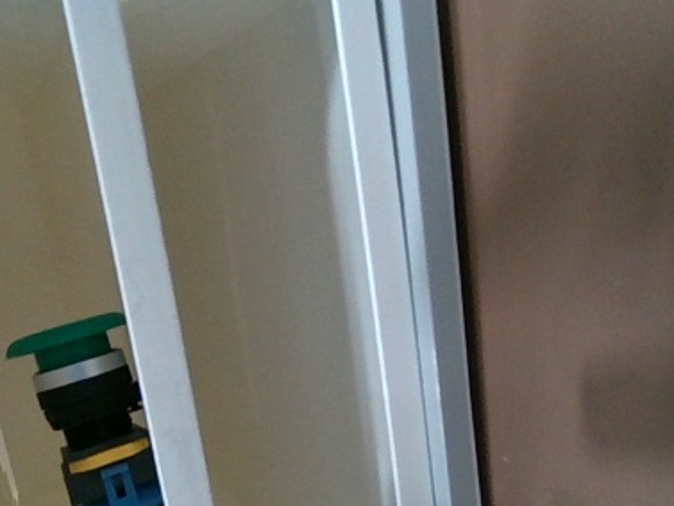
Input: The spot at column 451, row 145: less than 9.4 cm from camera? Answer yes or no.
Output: no
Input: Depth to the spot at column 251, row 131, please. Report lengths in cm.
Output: Its depth is about 25 cm.
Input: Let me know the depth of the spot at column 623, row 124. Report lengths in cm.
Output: That's 14 cm.
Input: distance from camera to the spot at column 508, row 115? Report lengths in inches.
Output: It's roughly 7 in from the lens.
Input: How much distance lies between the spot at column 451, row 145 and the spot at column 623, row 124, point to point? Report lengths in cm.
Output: The distance is about 6 cm.
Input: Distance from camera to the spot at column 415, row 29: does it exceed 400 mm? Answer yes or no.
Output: no
